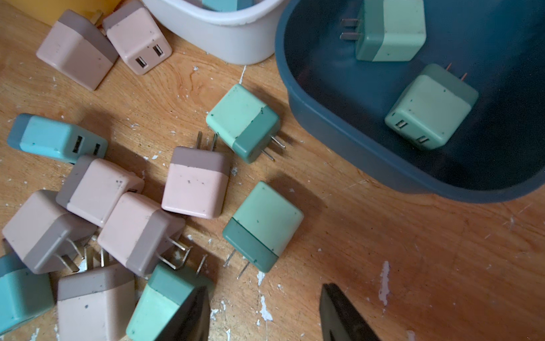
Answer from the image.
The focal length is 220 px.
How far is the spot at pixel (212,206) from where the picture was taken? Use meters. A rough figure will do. Around 0.16 meters.
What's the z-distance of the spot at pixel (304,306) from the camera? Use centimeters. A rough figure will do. Around 17 centimeters.
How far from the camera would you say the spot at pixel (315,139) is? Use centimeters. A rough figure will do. Around 19 centimeters.
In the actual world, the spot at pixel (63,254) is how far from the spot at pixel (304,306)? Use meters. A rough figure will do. Around 0.19 meters.
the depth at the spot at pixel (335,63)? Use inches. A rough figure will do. Around 8 inches.
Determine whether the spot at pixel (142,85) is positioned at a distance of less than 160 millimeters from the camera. No.
